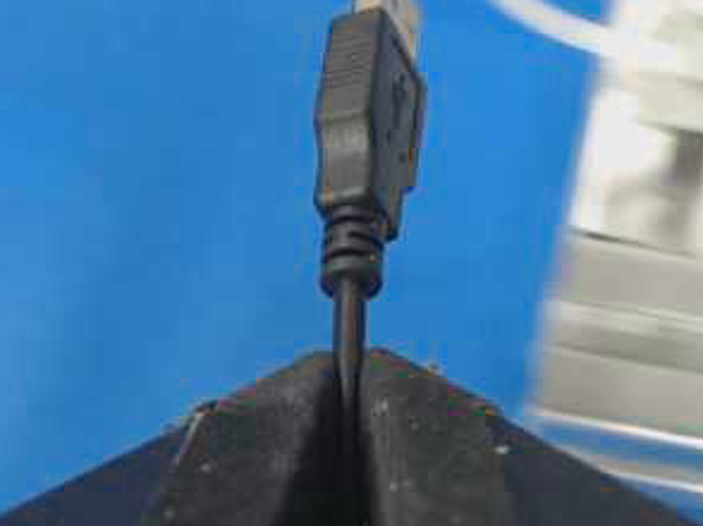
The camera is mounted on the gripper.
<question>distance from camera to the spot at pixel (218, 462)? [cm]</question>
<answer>Approximately 10.9 centimeters.</answer>
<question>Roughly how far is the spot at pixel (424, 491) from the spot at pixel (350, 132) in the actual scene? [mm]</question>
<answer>Looks like 68 millimeters.</answer>
